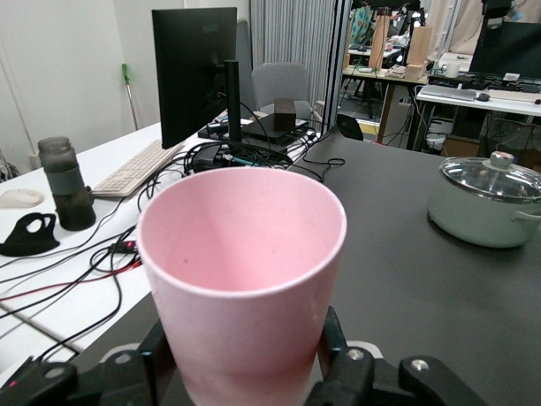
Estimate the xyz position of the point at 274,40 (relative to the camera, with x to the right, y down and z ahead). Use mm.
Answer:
(29, -1177, 2485)

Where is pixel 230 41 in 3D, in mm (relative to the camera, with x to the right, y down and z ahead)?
(-131, -525, 1115)

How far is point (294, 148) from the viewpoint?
1.275 metres

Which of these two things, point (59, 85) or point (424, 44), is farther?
point (424, 44)

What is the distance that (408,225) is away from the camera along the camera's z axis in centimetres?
86.6

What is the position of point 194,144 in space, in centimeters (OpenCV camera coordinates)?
(-29.1, -22.2, 130.9)

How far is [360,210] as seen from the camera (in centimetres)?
92.4

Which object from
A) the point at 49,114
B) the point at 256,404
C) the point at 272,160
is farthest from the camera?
the point at 49,114

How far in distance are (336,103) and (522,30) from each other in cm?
170.5

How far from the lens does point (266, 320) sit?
87 mm

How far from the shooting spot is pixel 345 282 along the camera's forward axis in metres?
0.681

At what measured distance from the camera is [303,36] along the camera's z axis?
7.744 feet

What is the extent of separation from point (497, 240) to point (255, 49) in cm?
231.0

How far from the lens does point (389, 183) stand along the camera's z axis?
1.062 metres

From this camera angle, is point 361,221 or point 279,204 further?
point 361,221

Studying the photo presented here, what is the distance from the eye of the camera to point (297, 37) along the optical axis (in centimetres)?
238.7

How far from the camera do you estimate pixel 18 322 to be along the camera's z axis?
581mm

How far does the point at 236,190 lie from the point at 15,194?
103.3 centimetres

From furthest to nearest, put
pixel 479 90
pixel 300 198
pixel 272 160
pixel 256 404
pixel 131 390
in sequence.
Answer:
pixel 479 90 > pixel 272 160 > pixel 300 198 > pixel 256 404 > pixel 131 390

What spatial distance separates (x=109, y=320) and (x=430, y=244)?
0.696 meters

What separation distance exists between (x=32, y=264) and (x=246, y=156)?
63.1 cm

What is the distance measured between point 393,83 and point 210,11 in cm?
201.1

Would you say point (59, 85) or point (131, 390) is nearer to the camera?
point (131, 390)
